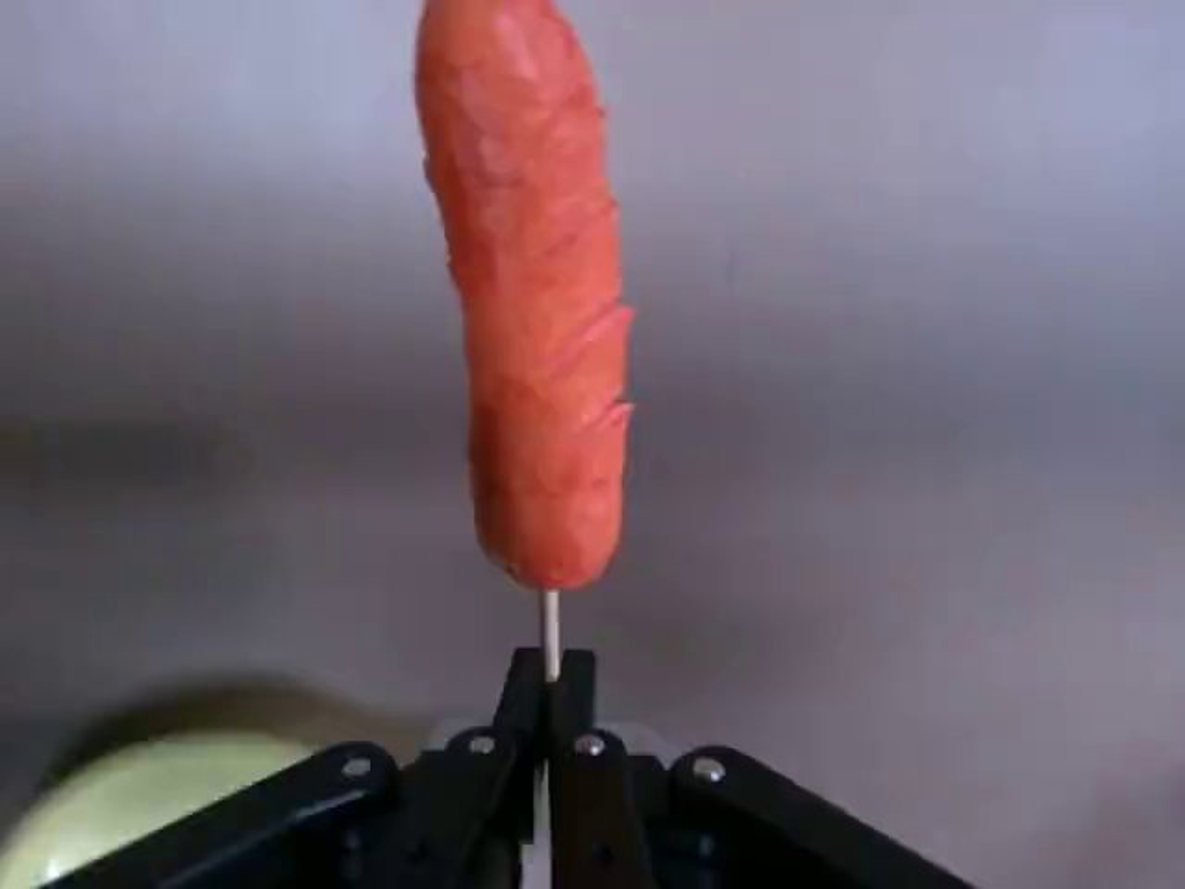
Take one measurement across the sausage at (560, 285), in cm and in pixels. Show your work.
Real size ~ 2.5 cm
Edge pixels: (462, 299), (621, 277)
Size in the image = sqrt((621 - 462)**2 + (299 - 277)**2) = 161 px
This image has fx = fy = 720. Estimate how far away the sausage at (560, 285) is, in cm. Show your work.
Distance = focal length * real size / size in the image = 720 * 2.5 / 161 = 11.2 cm
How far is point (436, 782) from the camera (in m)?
0.100
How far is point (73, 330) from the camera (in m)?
0.280
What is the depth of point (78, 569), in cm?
29.4
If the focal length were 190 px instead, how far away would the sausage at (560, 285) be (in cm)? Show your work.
Distance = focal length * real size / size in the image = 190 * 2.5 / 161 = 3.0 cm
